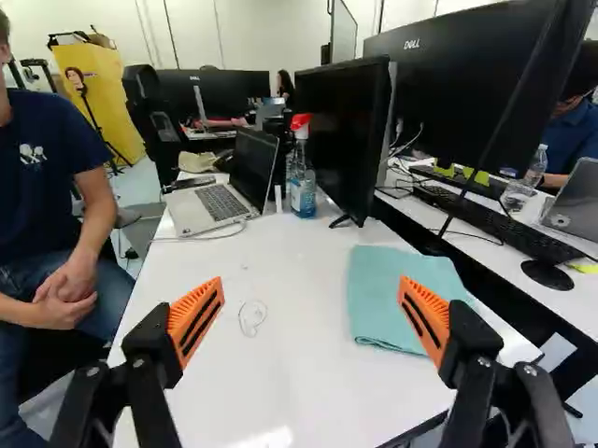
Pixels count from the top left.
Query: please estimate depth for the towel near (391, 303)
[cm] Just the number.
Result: 38.4
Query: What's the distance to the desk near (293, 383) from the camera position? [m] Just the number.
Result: 0.286
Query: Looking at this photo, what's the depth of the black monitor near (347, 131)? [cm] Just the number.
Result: 51.5
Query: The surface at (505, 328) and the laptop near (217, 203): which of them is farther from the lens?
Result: laptop near (217, 203)
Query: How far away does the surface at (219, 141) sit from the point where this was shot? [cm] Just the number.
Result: 158.5
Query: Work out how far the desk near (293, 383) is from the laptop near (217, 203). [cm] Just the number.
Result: 57.0
